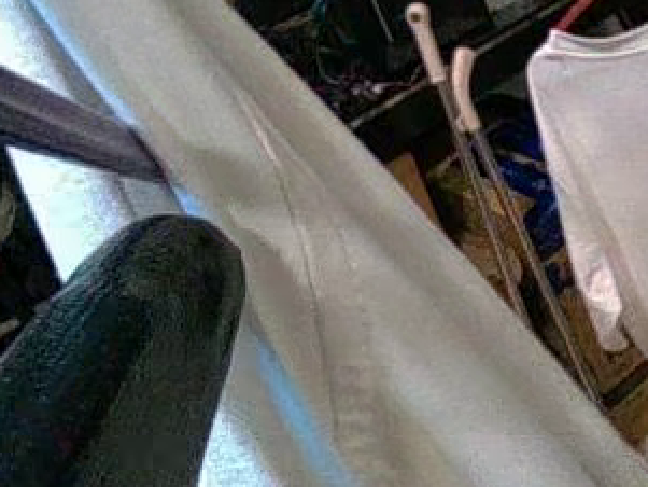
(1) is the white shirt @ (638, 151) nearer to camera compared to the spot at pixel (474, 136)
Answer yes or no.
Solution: yes
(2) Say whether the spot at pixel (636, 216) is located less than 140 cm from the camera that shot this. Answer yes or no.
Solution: yes
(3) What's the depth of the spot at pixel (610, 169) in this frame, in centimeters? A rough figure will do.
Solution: around 73 cm
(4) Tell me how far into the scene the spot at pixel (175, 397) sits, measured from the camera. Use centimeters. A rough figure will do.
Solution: around 9 cm
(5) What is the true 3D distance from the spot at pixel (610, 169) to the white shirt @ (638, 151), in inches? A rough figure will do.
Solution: around 1 in
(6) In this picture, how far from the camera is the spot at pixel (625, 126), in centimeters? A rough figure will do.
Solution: around 71 cm
